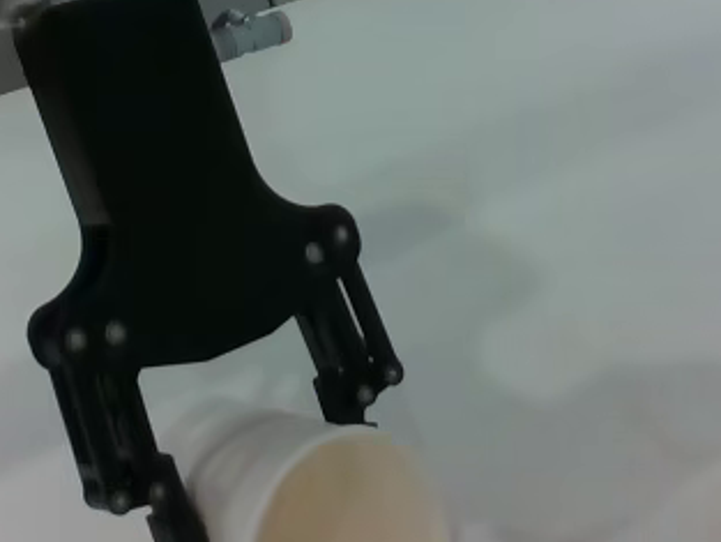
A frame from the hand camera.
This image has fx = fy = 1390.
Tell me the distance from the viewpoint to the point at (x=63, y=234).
60.6 cm

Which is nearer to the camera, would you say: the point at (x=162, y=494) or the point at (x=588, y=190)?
The point at (x=162, y=494)

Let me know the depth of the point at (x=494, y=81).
66.3 cm

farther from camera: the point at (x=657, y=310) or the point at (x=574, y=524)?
The point at (x=657, y=310)

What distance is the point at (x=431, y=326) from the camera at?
50.6 cm

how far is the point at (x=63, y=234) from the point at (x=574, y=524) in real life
28.6 cm

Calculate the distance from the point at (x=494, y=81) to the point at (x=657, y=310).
20.3 cm

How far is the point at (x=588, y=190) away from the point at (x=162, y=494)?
28.8 cm

